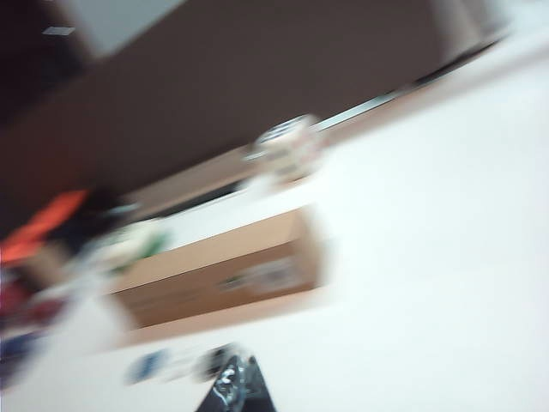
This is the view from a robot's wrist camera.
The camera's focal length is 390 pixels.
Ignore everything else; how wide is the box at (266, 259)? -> Close to 9 centimeters.
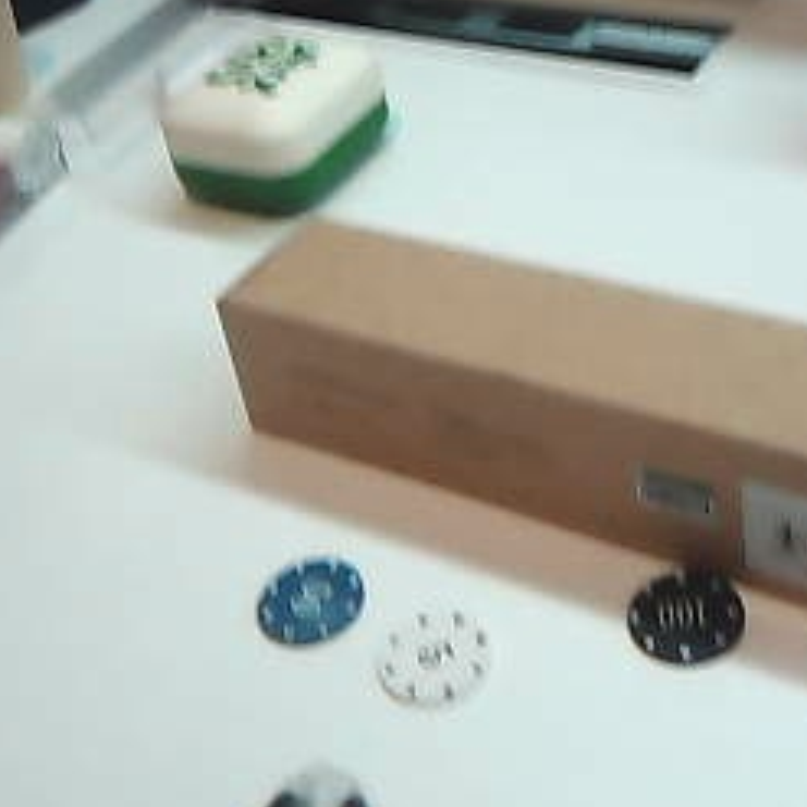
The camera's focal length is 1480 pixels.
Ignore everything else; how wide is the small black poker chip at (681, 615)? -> Close to 4 centimeters.
